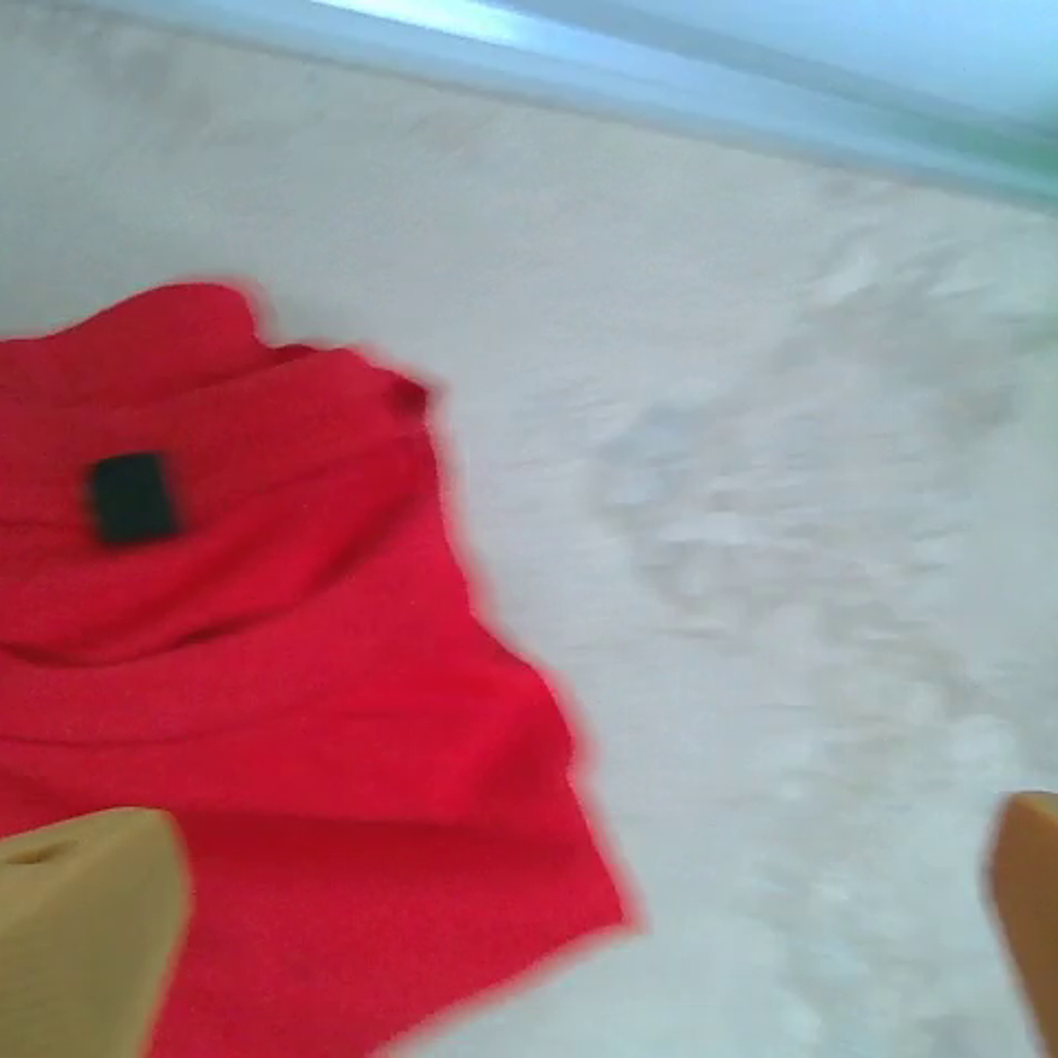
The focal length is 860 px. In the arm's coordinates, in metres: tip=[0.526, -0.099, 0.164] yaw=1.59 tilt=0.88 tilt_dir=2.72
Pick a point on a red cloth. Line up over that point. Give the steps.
Red cloth: pixel (278, 673)
Spot straight below the gripper: (343, 820)
Error right in the image ≈ -0.018 m
Error up in the image ≈ 0.028 m
Image right, in the arm's axes = (cos(yaw), sin(yaw)) = (cos(1.59), sin(1.59)) = (-0.019, 1.000)
Image up, in the arm's axes = (-sin(yaw), cos(yaw)) = (-1.000, -0.019)
Move = error right × image right + error up × image up = -0.018 × (-0.019, 1.000) + 0.028 × (-1.000, -0.019) = (-0.028, -0.019) m
Goal = tip + move = (0.526, -0.099) + (-0.028, -0.019) = (0.498, -0.118) m
Distance to move = √((-0.028)² + (-0.019)²) = 0.034 m
Lined up before moving (within 0.02 m)? 0.034 ≥ 0.02, so no
